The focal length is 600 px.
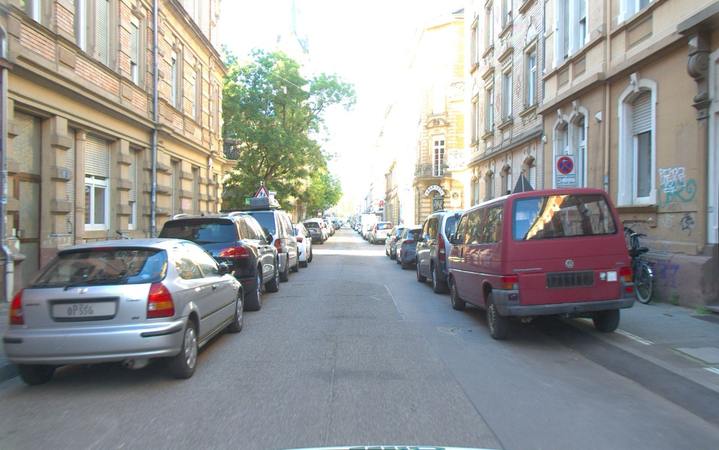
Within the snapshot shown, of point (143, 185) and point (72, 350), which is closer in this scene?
point (72, 350)

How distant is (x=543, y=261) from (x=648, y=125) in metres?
6.25

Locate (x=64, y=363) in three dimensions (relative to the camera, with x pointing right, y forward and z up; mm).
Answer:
(-2736, 5506, -1228)

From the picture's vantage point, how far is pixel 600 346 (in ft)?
25.4

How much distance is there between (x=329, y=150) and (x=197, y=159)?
28127 millimetres

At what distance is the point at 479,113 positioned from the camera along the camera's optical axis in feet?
89.0

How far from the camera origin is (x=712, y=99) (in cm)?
985

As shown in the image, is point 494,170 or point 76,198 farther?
point 494,170

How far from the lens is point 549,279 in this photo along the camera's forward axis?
781cm

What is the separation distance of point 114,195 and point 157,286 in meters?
11.6

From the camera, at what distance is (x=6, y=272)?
10570 mm

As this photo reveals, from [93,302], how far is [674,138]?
10023 mm

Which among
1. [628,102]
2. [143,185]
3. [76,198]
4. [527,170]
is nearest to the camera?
[628,102]

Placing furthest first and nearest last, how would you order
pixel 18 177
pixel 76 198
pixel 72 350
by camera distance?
pixel 76 198 → pixel 18 177 → pixel 72 350

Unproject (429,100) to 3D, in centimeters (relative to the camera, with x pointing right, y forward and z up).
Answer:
(480, 4515, 861)

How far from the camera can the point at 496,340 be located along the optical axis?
8331mm

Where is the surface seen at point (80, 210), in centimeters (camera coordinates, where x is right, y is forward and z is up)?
(-670, 1421, 24)

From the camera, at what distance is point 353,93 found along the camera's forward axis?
41540mm

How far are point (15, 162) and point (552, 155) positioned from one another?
13122mm

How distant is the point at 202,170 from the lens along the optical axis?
81.6 feet

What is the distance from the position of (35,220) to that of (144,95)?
21.4 ft

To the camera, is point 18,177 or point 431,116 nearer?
point 18,177

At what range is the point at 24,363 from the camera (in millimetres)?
5677
